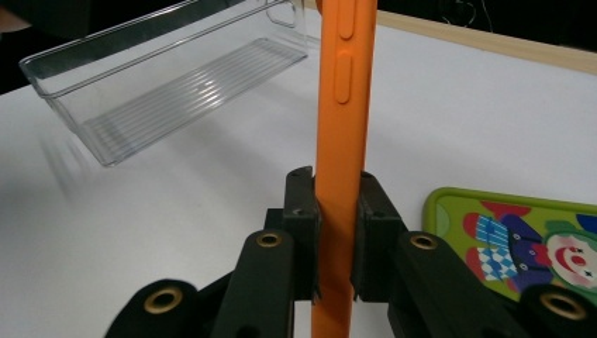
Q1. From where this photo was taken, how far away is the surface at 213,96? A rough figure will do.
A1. The surface at 213,96 sits 0.33 m from the camera.

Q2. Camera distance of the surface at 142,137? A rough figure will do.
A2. The camera is separated from the surface at 142,137 by 0.29 m.

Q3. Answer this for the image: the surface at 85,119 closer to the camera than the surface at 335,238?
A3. no

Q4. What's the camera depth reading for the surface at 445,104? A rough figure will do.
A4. The depth of the surface at 445,104 is 0.27 m.

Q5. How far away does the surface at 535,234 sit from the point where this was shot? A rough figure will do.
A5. The distance between the lens and the surface at 535,234 is 0.17 m.

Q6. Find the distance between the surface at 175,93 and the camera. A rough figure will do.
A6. In this image, the depth of the surface at 175,93 is roughly 0.34 m.

